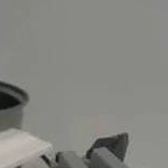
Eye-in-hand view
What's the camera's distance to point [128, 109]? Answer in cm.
61
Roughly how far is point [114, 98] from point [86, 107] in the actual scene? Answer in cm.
6
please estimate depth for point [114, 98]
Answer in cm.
62
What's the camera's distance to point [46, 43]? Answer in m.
0.68
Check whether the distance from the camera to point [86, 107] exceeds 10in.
Yes.
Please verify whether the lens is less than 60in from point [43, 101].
Yes.
